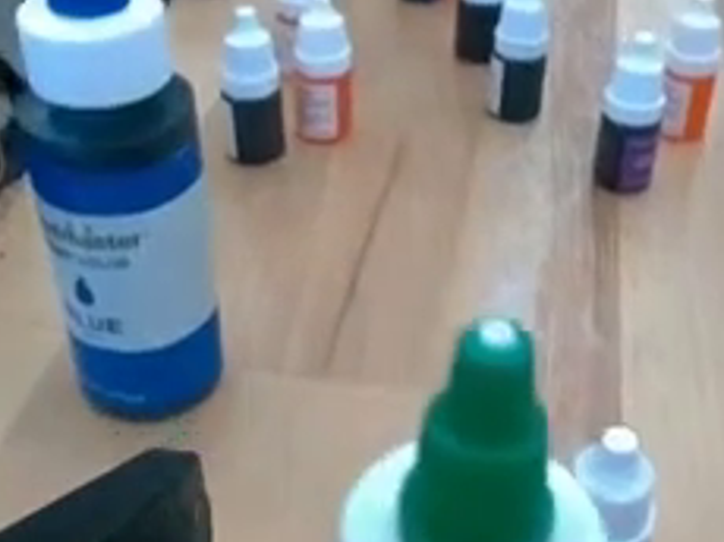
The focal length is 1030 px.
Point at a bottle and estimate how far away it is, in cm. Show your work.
Pixel: (102, 108)
Edge pixels: (26, 156), (196, 122)
Span in the image = √((196 − 26)² + (156 − 122)²) = 173 px
Actual span ≈ 3.3 cm
Distance = focal length × actual span / span in the image = 1030 × 3.3 / 173 = 19.6 cm
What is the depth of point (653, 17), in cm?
42.6
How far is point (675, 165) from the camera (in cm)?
33.7
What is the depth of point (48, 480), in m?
0.226
